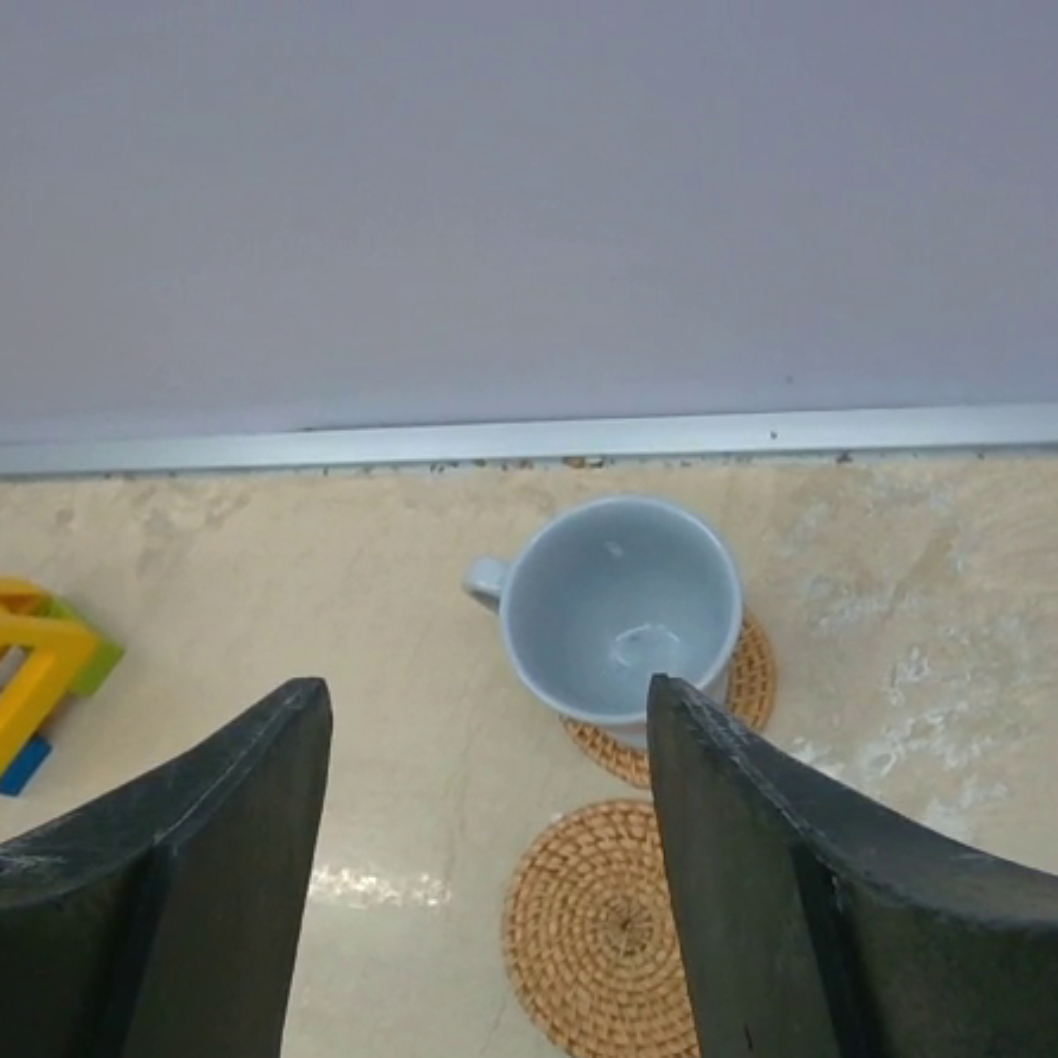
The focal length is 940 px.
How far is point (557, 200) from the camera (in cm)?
36.4
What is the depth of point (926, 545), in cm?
41.3
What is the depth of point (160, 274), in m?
0.434
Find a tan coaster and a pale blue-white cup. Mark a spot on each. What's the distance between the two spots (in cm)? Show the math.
Tan coaster: pixel (593, 945), depth ≈ 38.7 cm
Pale blue-white cup: pixel (624, 593), depth ≈ 38.2 cm
Offset across the image ≈ 14.6 cm
Depth offset = 38.7 − 38.2 = 0.5 cm
Total distance = √(offset across the image² + depth offset²) = √(14.6² + 0.5²) = 14.6 cm
